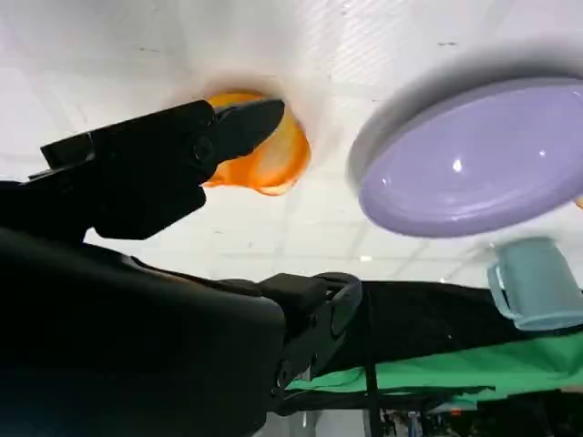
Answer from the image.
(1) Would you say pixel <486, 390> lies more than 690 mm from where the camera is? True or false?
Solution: true
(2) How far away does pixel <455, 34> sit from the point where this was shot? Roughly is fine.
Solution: 197 mm
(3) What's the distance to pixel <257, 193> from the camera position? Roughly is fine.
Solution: 330 mm
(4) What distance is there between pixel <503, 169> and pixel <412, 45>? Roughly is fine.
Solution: 162 mm
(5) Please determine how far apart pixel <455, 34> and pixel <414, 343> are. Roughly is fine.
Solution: 812 mm
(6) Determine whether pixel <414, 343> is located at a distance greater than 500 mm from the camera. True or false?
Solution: true
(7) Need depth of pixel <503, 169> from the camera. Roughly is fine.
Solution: 304 mm
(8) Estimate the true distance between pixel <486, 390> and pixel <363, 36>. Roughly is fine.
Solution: 1205 mm
